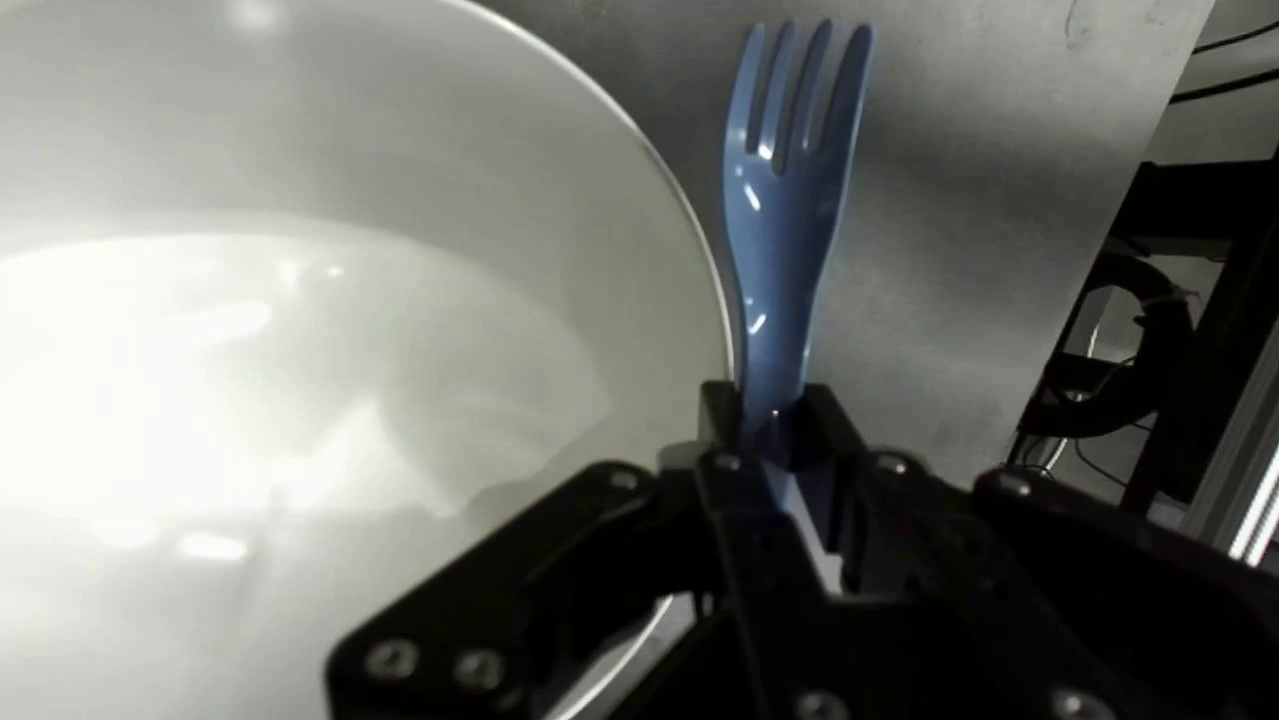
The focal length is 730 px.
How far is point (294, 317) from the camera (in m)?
0.206
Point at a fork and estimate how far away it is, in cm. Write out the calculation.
Location: (783, 173)
Edges: (726, 221), (833, 240)
Span in the image = √((833 − 726)² + (240 − 221)²) = 109 px
Real span ≈ 2.3 cm
Depth = focal length × real span ÷ span in the image = 730 × 2.3 ÷ 109 = 15.4 cm
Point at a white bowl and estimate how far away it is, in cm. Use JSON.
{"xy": [317, 438], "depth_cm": 21.5}
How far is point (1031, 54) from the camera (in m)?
0.284
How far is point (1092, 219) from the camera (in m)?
0.308
